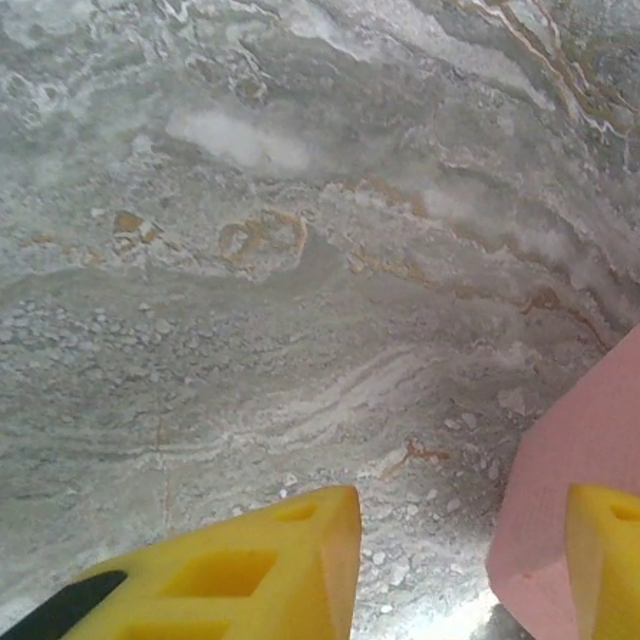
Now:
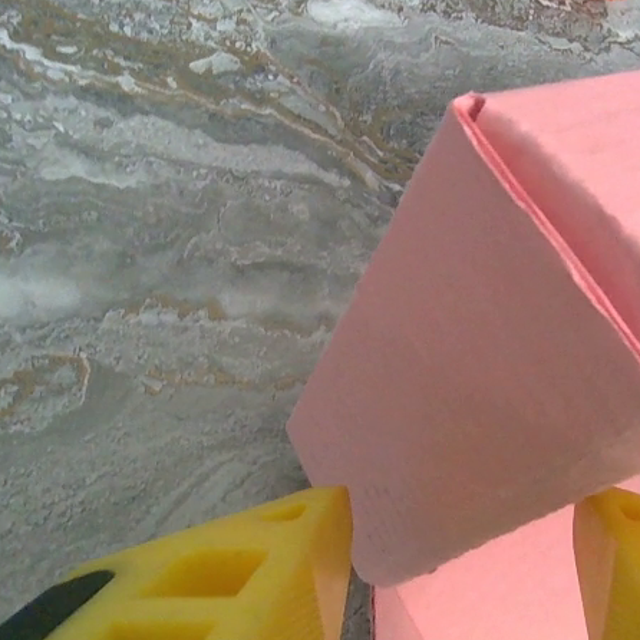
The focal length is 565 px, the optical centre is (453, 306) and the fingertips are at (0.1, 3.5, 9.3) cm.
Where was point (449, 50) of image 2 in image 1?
out of view
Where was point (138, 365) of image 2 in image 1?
[346, 241]
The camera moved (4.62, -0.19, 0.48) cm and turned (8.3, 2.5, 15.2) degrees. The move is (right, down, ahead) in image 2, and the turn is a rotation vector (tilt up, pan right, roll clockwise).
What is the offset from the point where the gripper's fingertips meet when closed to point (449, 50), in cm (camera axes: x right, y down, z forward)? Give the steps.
Same point in image 1: out of view, so can't triangulate
Depth by eye ≈ 23.8 cm
Right of the camera = (x - centre x) · depth / focal length = (449 - 453) · 23.8 / 565 = -0.2 cm
Down from the camera = (y - centre y) · depth / focal length = (50 - 306) · 23.8 / 565 = -10.8 cm
From the fingertips = (right, down, depth) - fingertips = (-0.2, -10.8, 23.8) - (0.1, 3.5, 9.3) = (-0.3, -14.3, 14.5) cm
If I closed now, would that point be between the fingertips? no
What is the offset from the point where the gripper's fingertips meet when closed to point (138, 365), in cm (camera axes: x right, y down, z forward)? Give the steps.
Same point in image 1: (346, 241)
Lens distortion: small
With the camera's turn undone = (346, 241) rotated by (-8.3, -2.5, -15.2) degrees = (318, 356)
Disparity in x = 318 - 138 = 180 px
Pixels from centre = 318 - 453 = -135 px
Depth = (focal length · move right - pixels from centre · move ahead) / disparity = (565 · 4.62 - (-135) · 0.48) / 180 = (2610.3 - (-64.8)) / 180 = 2675.1 / 180 = 14.9 cm
Right of the camera = (x - centre x) · depth / focal length = (138 - 453) · 14.9 / 565 = -8.3 cm
Down from the camera = (y - centre y) · depth / focal length = (365 - 306) · 14.9 / 565 = 1.6 cm
From the fingertips = (right, down, depth) - fingertips = (-8.3, 1.6, 14.9) - (0.1, 3.5, 9.3) = (-8.4, -1.9, 5.6) cm
If I closed now, would that point be between the fingertips? no
